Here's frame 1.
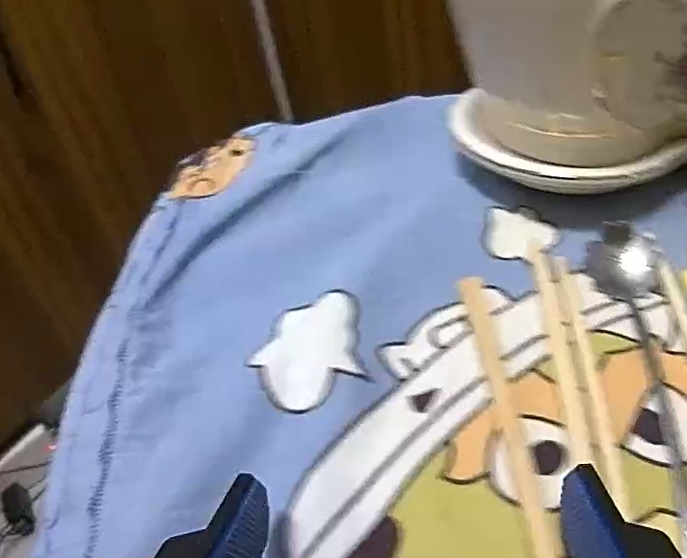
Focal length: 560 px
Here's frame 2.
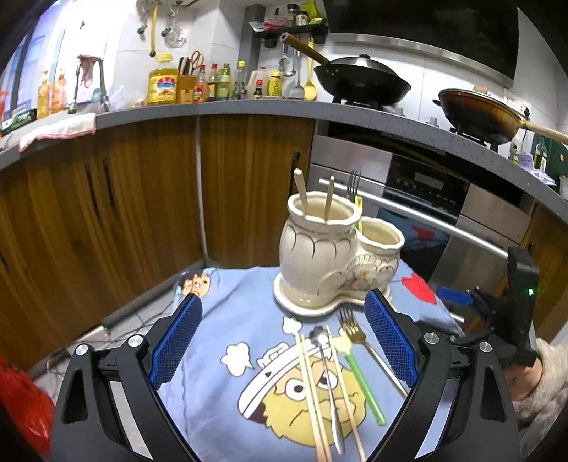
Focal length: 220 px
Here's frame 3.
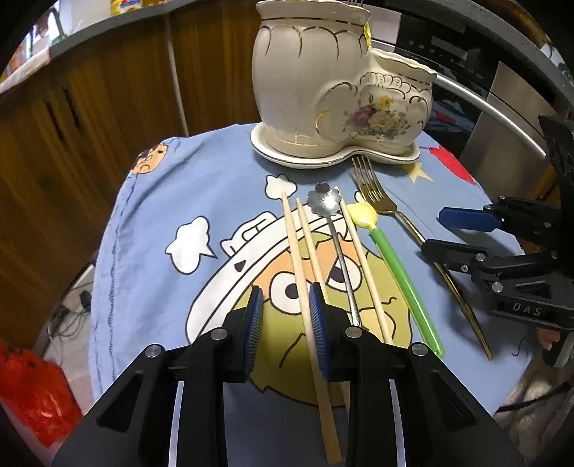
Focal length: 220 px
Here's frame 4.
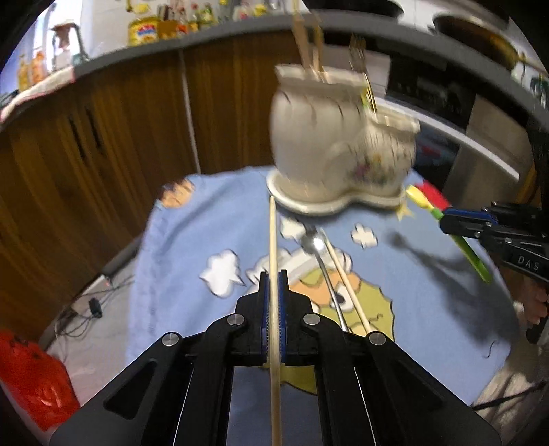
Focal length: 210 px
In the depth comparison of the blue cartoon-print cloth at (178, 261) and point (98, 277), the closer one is the blue cartoon-print cloth at (178, 261).
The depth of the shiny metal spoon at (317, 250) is 204 mm.
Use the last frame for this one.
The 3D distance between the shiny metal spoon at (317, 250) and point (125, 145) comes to 687 mm.
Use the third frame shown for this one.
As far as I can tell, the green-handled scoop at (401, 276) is 137 mm from the camera.
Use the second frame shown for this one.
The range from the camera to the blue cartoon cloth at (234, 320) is 268 mm.
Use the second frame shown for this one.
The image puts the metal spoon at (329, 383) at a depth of 203 mm.
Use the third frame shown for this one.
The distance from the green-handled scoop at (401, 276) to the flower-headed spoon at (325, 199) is 83 mm.
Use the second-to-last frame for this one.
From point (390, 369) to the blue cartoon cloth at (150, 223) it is 180 mm.
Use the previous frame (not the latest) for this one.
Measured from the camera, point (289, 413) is 89 mm away.
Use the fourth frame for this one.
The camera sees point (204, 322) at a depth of 146 mm.
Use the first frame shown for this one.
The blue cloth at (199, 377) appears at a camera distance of 169 mm.
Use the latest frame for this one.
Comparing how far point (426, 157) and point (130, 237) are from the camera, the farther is point (130, 237).
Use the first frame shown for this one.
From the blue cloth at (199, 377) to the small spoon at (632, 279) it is 145 mm.
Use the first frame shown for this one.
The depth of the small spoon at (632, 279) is 168 mm.
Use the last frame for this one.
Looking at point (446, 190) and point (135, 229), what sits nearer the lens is point (446, 190).
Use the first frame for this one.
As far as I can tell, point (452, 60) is 592 mm from the camera.
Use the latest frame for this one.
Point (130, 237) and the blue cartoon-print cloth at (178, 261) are 696 mm apart.
